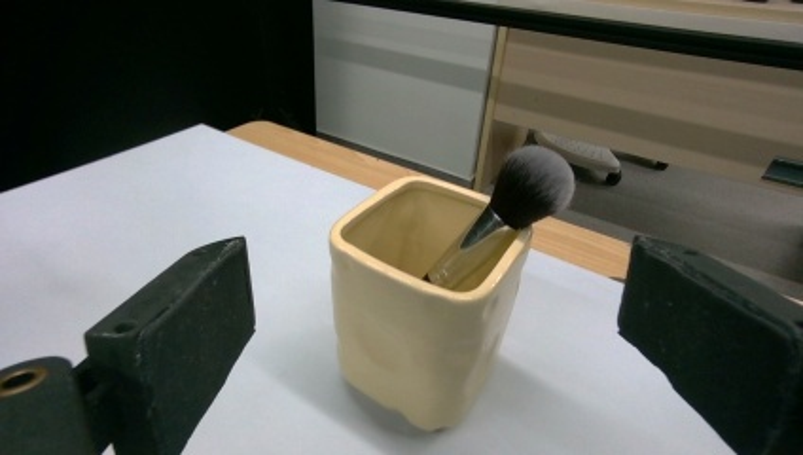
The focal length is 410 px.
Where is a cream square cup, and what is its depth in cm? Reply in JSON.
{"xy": [419, 330], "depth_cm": 17.8}
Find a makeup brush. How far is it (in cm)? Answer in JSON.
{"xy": [533, 190], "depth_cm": 18.5}
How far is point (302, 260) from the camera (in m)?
0.345
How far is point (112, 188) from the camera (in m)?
0.419
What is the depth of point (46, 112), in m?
1.083
